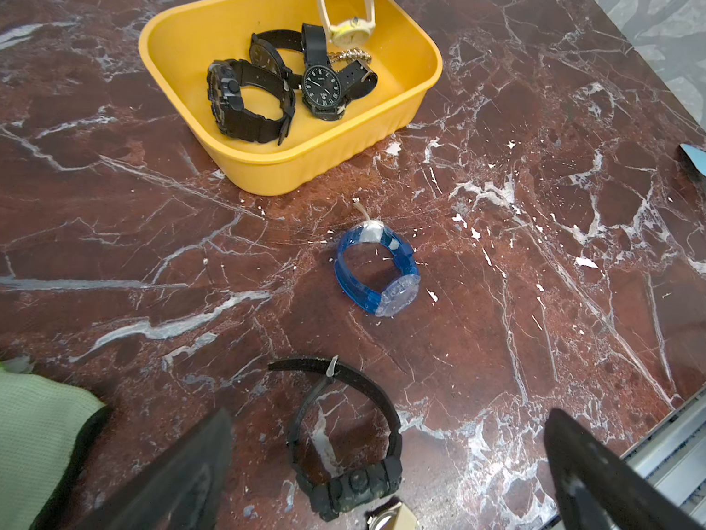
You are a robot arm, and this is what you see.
Pointing the fingers straight at the chunky black watch near <231, 74> calls for a shift of 13.0 centimetres to the left and 9.5 centimetres up.
The TCP, moving up or down in the tool frame to center on the storage box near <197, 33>, needs to go 12.5 centimetres up.
From the end effector fingertips to the blue watch near <387, 302> it is 14.0 centimetres.
With respect to the gripper tips, the lateral displacement of the storage box is 16.9 centimetres to the left.
The axial distance from the jaws to the chunky black watch near <231, 74> is 22.6 centimetres.
Only counting the approach direction, the storage box is forward of the fingertip plane by 26.0 centimetres.
